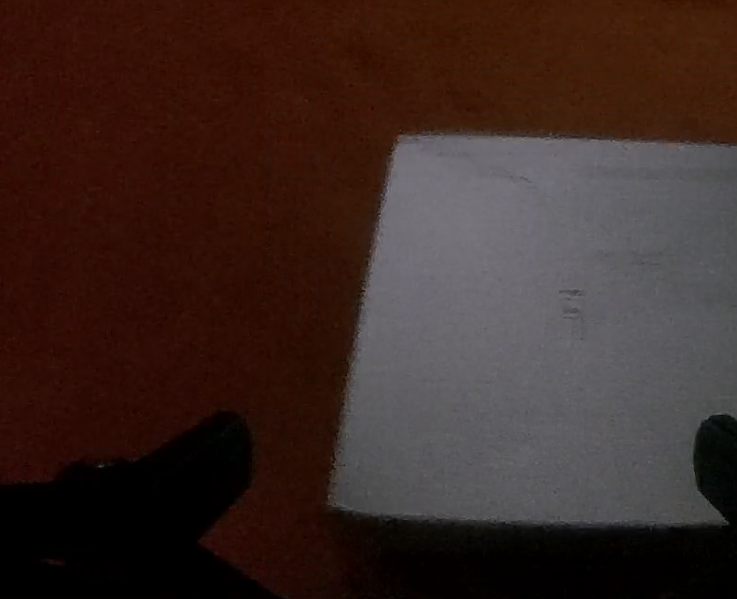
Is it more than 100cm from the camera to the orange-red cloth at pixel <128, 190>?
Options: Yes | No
No
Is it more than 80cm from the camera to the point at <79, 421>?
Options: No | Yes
No
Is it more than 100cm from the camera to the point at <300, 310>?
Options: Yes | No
No
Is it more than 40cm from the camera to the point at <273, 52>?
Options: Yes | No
Yes
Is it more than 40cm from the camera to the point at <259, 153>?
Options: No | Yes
Yes
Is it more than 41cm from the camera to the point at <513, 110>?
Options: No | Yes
Yes
